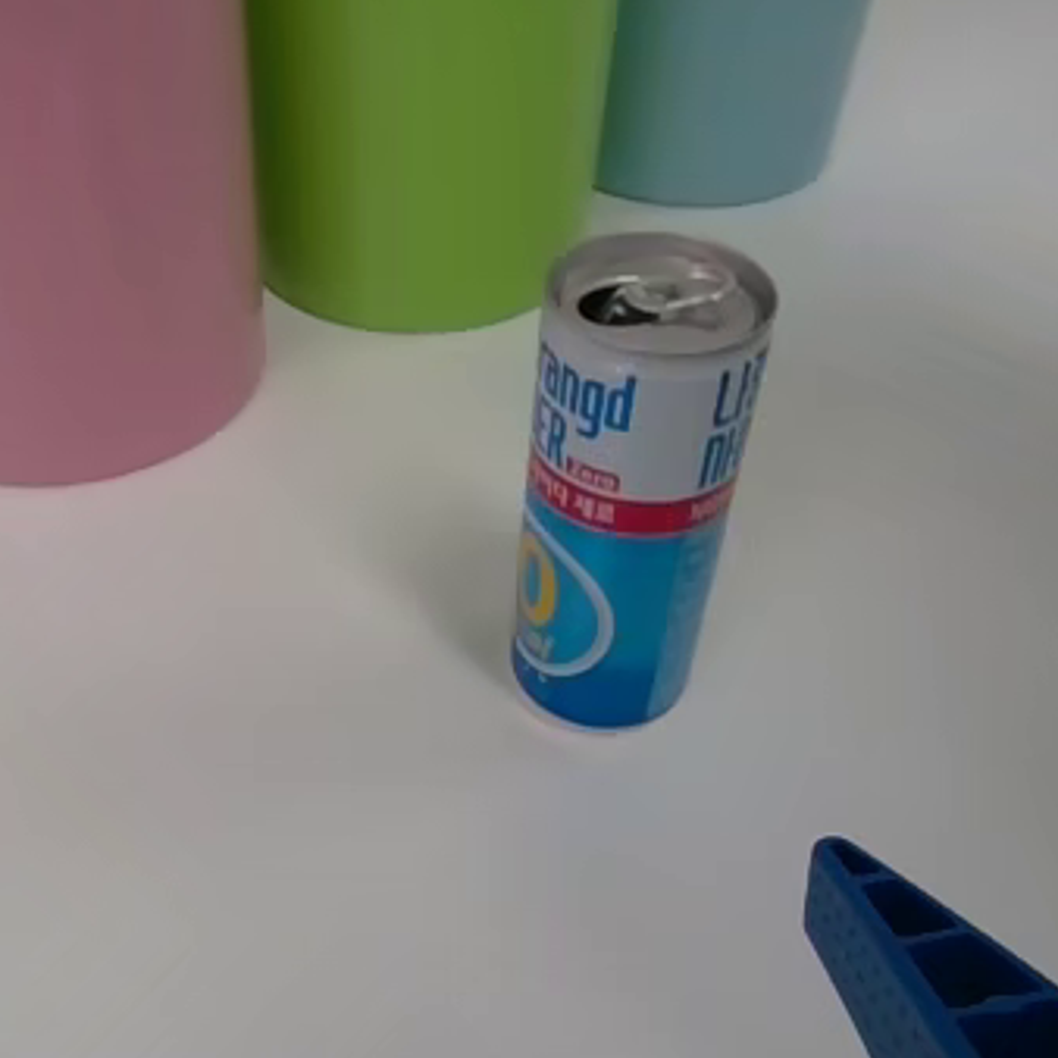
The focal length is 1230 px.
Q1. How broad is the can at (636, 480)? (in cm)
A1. 5.0 centimeters

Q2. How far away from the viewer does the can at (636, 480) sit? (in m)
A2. 0.286 meters

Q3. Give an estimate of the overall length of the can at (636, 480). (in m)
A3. 0.135 meters

